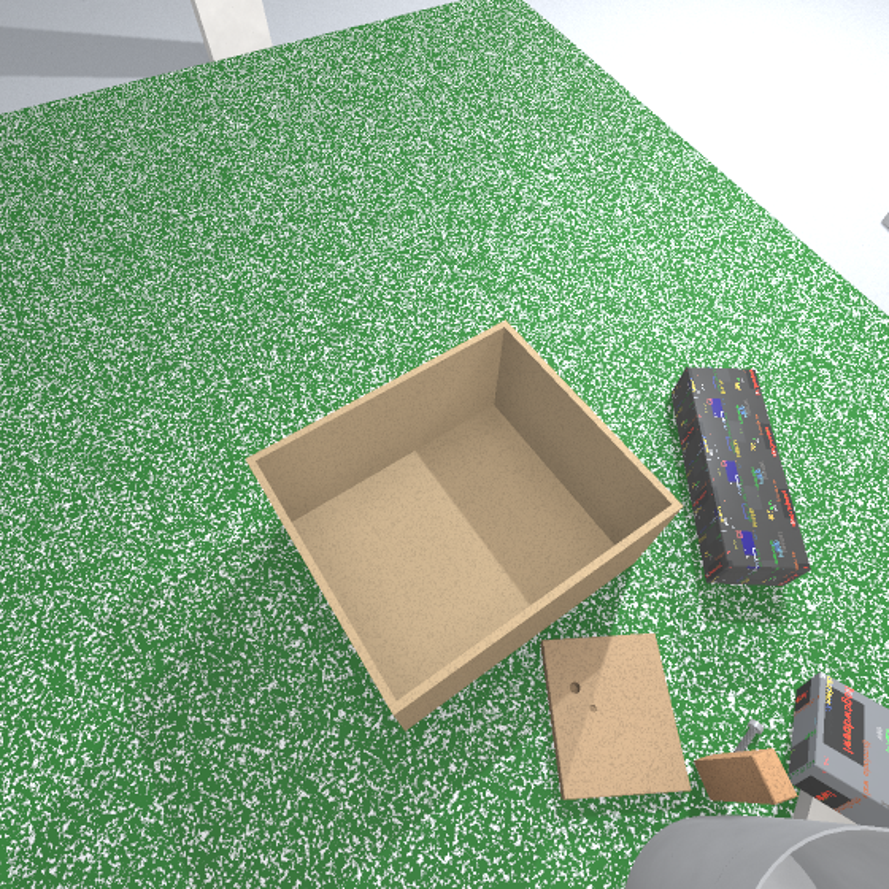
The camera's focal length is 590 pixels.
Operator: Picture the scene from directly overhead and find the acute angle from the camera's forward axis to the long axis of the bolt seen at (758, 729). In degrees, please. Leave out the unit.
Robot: 45
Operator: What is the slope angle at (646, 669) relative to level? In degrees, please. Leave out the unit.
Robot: 0
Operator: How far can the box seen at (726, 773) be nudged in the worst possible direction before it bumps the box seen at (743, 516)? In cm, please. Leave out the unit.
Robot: 12
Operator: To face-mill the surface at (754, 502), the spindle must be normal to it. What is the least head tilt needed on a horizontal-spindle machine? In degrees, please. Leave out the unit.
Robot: 90
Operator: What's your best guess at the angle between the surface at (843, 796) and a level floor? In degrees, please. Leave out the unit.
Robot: 69
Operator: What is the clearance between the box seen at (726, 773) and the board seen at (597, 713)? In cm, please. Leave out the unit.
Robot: 1
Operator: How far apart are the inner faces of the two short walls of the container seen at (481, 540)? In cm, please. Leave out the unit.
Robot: 21
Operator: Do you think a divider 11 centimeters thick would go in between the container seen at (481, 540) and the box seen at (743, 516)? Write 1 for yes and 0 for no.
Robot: 0
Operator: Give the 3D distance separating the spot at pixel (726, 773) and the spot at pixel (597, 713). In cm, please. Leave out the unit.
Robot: 8
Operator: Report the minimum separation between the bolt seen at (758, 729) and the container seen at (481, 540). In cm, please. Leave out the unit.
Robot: 13
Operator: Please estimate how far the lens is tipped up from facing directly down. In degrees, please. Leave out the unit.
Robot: 30
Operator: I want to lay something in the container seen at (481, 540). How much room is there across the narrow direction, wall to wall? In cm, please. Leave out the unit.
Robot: 18
